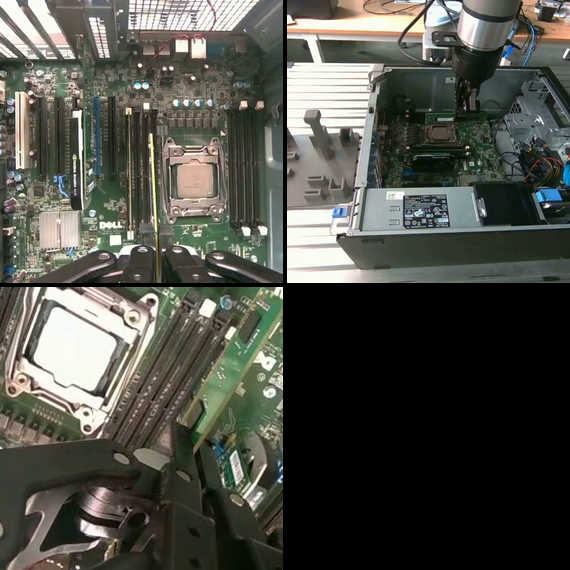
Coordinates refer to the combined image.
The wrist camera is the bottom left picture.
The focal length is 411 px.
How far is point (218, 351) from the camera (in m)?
0.250
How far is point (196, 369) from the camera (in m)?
0.256
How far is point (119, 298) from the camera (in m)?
0.237
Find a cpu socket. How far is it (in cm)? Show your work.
Location: (76, 341)
Opposite edges: (23, 311), (135, 369)
Size in pixels = √((135 − 23)² + (369 − 311)²) = 126 px
Real size ≈ 7.6 cm
Distance from the camera = focal length × real size / size in pixels = 411 × 7.6 / 126 = 24.8 cm
